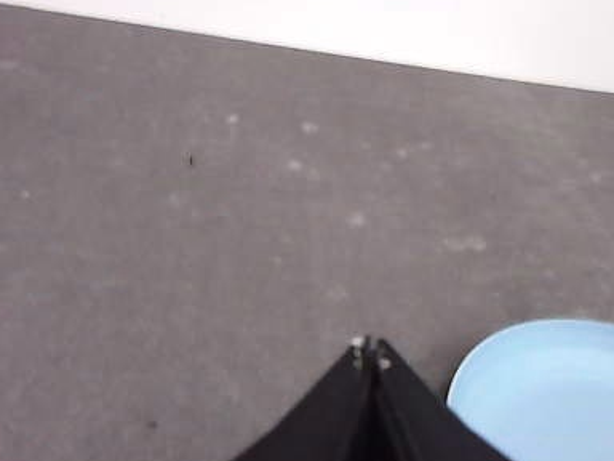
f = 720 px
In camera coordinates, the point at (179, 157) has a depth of 53.2 cm.
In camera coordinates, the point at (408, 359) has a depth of 38.9 cm.
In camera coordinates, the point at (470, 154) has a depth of 62.7 cm.
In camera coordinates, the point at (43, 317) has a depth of 37.3 cm.
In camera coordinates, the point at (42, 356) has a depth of 35.2 cm.
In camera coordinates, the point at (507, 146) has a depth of 65.5 cm.
